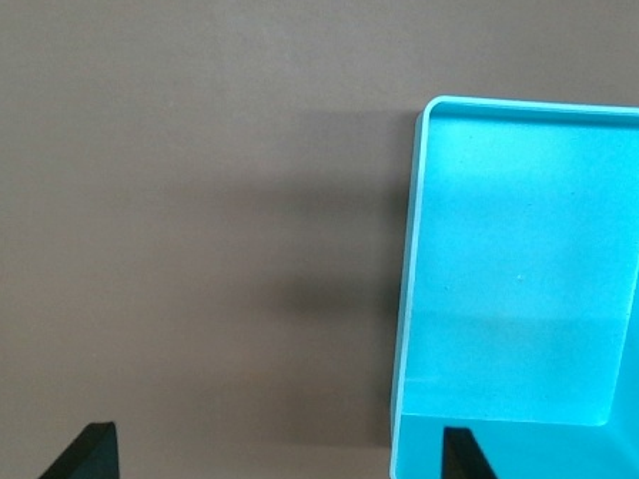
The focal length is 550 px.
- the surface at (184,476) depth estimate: 579 mm
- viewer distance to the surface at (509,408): 553 mm
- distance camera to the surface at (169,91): 495 mm
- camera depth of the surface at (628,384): 525 mm
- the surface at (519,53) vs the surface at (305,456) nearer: The surface at (519,53)
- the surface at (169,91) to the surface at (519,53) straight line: 313 mm
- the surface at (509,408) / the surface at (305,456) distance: 214 mm
